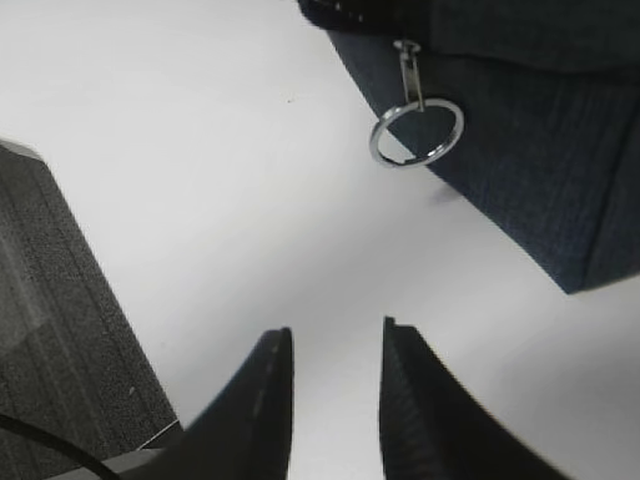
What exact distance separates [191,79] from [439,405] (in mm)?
282

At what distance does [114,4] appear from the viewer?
377 mm

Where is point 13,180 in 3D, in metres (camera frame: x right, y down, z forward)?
(-0.631, -0.123, 1.295)

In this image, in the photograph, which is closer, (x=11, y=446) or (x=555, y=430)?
(x=555, y=430)

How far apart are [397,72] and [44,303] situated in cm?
110.0

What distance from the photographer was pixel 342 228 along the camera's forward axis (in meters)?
0.262

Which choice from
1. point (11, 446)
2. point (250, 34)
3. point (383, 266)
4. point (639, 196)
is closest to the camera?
point (639, 196)

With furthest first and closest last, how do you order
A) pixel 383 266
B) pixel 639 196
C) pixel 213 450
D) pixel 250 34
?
pixel 250 34 > pixel 383 266 > pixel 639 196 > pixel 213 450

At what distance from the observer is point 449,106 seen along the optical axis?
172 millimetres

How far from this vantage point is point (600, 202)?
170 mm

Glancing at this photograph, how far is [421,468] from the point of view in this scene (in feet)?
0.262

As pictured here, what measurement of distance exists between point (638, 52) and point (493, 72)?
35 millimetres

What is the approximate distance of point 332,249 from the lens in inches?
10.18

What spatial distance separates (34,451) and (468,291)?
3.270ft

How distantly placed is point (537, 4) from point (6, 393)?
1152 millimetres

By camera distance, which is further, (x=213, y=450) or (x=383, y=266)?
(x=383, y=266)

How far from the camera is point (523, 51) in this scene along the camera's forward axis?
135 mm

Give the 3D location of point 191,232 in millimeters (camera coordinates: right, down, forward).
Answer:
(-60, -3, 287)

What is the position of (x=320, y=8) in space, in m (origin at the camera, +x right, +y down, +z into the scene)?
(0.000, -0.050, 0.131)

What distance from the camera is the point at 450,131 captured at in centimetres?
18.5

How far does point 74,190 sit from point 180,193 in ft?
0.204

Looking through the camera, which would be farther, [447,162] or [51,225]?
[51,225]

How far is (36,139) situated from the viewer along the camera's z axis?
0.345 meters
